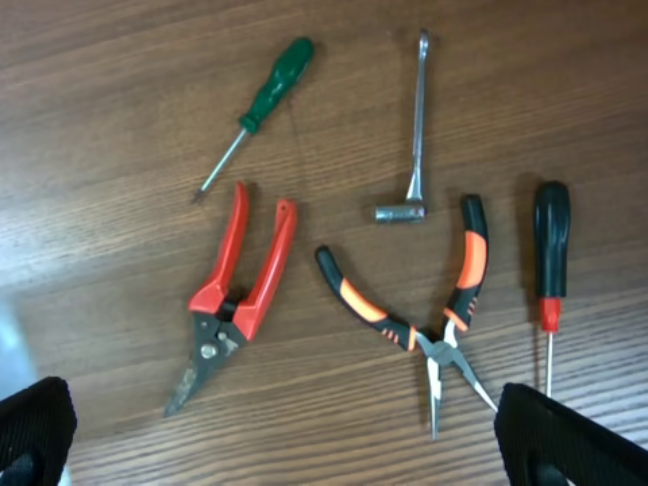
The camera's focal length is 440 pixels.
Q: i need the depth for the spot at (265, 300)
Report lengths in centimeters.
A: ~29.2 centimeters
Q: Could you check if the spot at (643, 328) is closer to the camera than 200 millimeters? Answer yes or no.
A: no
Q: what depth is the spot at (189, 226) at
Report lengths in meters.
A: ~0.306 meters
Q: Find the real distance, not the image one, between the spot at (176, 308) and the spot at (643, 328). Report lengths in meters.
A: ~0.323 meters
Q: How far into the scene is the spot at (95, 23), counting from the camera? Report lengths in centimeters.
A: ~30.5 centimeters
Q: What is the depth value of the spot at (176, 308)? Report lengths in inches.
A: ~12.0 inches
